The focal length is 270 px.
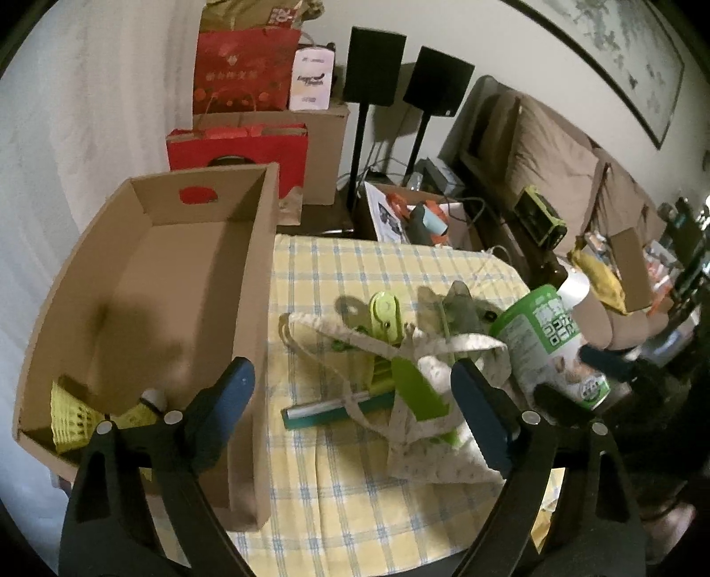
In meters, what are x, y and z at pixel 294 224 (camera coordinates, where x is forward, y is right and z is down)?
(0.655, -0.145, -0.151)

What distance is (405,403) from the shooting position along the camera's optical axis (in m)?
0.226

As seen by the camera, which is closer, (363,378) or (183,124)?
(363,378)

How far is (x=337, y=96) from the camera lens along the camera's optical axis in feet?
2.223

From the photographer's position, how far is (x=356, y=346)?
262 millimetres

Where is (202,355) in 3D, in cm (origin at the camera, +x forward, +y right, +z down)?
(23.3, -14.8, 6.9)

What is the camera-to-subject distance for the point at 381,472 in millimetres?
196

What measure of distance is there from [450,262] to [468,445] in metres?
0.263

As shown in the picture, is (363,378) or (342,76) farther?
(342,76)

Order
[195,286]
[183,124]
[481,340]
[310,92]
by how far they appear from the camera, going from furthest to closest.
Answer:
[310,92], [183,124], [195,286], [481,340]

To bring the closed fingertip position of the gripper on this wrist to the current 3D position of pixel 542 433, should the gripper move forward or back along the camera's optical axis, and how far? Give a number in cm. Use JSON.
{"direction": "back", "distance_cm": 7.2}

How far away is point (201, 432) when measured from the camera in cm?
6.4

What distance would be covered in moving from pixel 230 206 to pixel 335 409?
291 mm

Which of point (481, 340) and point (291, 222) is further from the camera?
point (291, 222)

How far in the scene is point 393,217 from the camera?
2.431ft

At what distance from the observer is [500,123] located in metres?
0.760

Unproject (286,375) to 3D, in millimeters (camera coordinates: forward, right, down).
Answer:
(242, -62, 85)

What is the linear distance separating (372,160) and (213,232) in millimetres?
872

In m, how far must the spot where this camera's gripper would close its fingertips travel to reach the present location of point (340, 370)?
0.136

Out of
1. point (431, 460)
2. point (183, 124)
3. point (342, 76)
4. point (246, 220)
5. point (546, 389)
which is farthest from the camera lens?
point (342, 76)

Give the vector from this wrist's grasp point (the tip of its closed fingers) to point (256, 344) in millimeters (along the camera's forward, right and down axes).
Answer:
(35, -62, 3)

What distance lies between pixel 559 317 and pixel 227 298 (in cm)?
35.8

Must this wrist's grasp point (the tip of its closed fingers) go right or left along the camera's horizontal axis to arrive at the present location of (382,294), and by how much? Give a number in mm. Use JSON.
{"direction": "right", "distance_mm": 29}

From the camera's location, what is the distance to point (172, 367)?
0.711 ft

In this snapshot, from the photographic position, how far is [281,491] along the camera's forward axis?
170mm

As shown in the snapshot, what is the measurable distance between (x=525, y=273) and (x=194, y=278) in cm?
65.0

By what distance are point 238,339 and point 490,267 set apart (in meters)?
0.390
